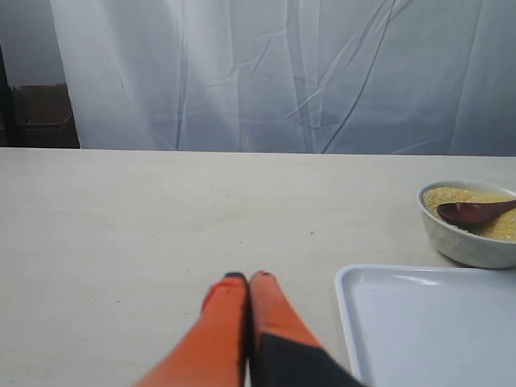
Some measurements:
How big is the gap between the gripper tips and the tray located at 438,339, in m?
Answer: Roughly 0.311 metres.
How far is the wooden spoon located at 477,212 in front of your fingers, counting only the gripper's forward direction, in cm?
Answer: Roughly 33.8 centimetres.
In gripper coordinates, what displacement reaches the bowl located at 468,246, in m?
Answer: Right by 0.219 metres, down by 0.132 metres and forward by 0.279 metres.
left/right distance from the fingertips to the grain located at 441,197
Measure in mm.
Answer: Right by 228 millimetres.
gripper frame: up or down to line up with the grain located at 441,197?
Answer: Down.
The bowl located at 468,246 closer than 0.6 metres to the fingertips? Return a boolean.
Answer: True
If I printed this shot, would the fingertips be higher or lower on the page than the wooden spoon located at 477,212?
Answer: Lower.
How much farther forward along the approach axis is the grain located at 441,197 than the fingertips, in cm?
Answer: Roughly 36.6 centimetres.
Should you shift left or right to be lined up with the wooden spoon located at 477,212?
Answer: Right.
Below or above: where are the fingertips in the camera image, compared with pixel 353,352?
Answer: Above.
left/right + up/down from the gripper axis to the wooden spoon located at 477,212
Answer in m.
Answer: Right by 0.256 metres and down by 0.120 metres.
